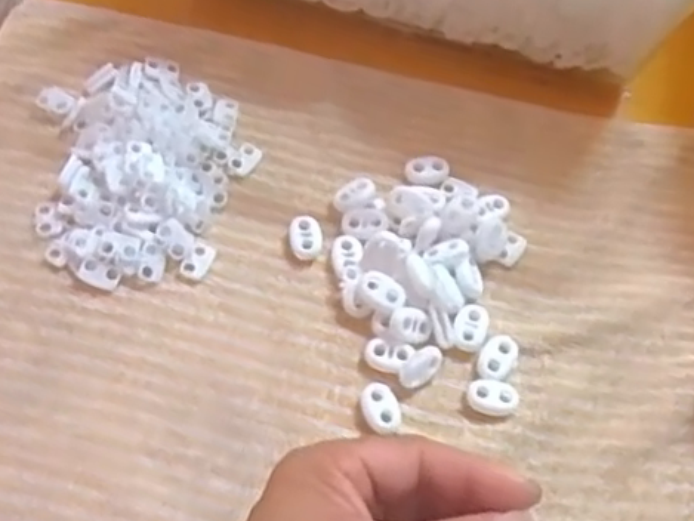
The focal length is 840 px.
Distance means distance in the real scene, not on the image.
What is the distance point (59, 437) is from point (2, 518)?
0.122 feet

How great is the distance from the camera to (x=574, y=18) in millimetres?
419

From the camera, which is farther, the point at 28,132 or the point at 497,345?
the point at 28,132

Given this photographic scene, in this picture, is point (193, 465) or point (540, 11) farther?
point (540, 11)

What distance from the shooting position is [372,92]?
44.8 centimetres

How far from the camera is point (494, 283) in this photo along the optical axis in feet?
1.304

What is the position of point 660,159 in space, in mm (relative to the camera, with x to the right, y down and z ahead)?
(165, -53, 441)

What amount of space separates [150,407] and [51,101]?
17.4cm

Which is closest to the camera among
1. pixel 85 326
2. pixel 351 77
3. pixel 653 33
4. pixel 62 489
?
pixel 62 489

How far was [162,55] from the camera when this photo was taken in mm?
448

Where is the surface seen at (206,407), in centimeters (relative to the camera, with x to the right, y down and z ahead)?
(-6.0, 6.3, 35.9)

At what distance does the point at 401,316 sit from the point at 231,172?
11.6 cm

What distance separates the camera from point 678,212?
1.407ft

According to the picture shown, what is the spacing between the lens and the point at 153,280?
38.4 cm

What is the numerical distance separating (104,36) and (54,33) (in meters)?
0.026

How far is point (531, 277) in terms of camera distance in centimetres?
40.3

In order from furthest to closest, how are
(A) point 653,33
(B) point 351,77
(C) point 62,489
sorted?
(B) point 351,77
(A) point 653,33
(C) point 62,489

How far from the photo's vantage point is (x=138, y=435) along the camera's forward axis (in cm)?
34.9

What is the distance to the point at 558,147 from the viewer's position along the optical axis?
0.440 metres

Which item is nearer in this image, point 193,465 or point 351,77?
point 193,465

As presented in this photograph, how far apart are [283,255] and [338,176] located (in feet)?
0.172

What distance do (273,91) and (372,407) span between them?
7.19 inches

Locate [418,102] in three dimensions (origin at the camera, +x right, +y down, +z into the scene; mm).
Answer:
(38, -84, 446)
